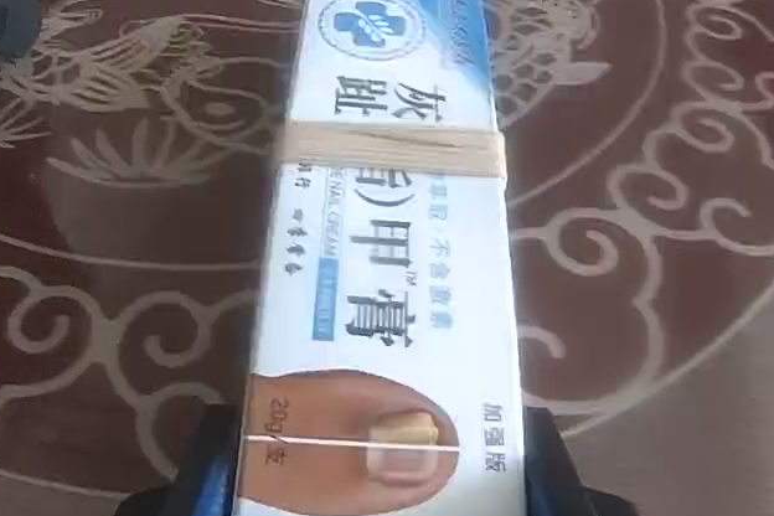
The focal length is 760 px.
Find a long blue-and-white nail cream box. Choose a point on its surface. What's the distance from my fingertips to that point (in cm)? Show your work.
Where the fingertips would meet: at (377, 445), depth ~ 12.9 cm
Long blue-and-white nail cream box: at (390, 253), depth ~ 12.5 cm
Forward = object depth - fingertip depth = 12.5 - 12.9 = -0.4 cm
Right of the fingertips ~ 0.2 cm
Down from the fingertips ~ -3.3 cm
Straight-line distance = sqrt(forward**2 + right**2 + down**2) = sqrt((-0.4)**2 + 0.2**2 + (-3.3)**2) = 3.3 cm
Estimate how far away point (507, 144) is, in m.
0.181
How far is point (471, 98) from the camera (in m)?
0.149
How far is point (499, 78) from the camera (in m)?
0.196
